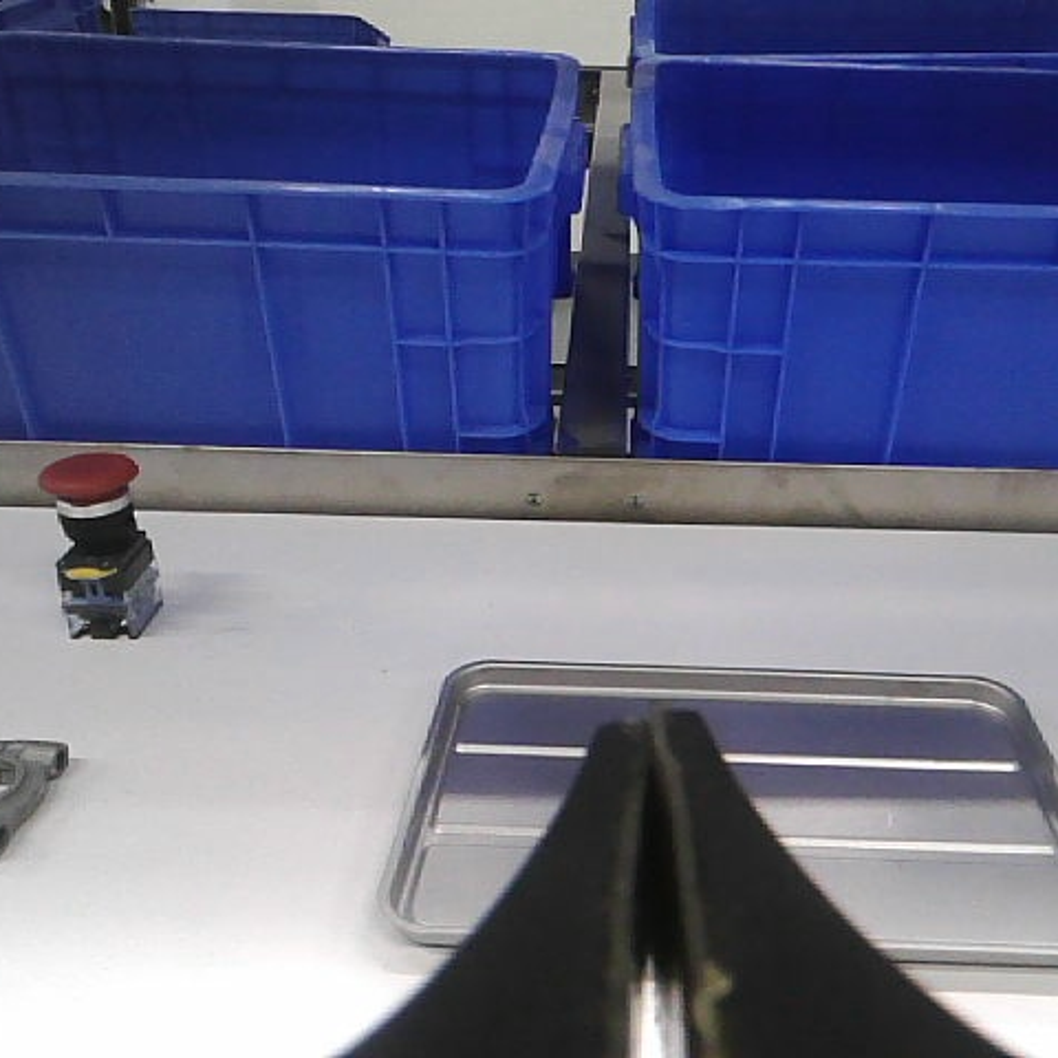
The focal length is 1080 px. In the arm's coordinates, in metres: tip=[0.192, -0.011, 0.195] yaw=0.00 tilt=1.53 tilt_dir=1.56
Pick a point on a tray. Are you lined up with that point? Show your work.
Tray: pixel (913, 792)
Where the gripper would land if lowered vertically: below the picture
Gap right in the picture: about 0.106 m
Gap up in the picture: about 0.236 m
Picture right, in the arm's axes = (cos(yaw), sin(yaw)) = (cos(0.00), sin(0.00)) = (1.000, 0.000)
Picture up, in the arm's axes = (-sin(yaw), cos(yaw)) = (0.000, 1.000)
Move = gap right * picture right + gap up * picture up = 0.106 * (1.000, 0.000) + 0.236 * (0.000, 1.000) = (0.106, 0.236) m
New position = tip + move = (0.192, -0.011) + (0.106, 0.236) = (0.298, 0.225) m
Length of the move = sqrt(0.106^2 + 0.236^2) = 0.259 m
Lined up (within 0.02 m)? 0.259 >= 0.02, so no
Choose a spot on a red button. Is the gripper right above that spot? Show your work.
Red button: pixel (87, 479)
Where the gripper would land if lowered vertically: below the picture
Gap right in the picture: about -0.228 m
Gap up in the picture: about 0.331 m
Picture right, in the arm's axes = (cos(yaw), sin(yaw)) = (cos(0.00), sin(0.00)) = (1.000, 0.000)
Picture up, in the arm's axes = (-sin(yaw), cos(yaw)) = (0.000, 1.000)
Move = gap right * picture right + gap up * picture up = -0.228 * (1.000, 0.000) + 0.331 * (0.000, 1.000) = (-0.228, 0.331) m
New position = tip + move = (0.192, -0.011) + (-0.228, 0.331) = (-0.036, 0.320) m
Length of the move = sqrt((-0.228)^2 + 0.331^2) = 0.402 m
Lined up (within 0.02 m)? 0.402 >= 0.02, so no
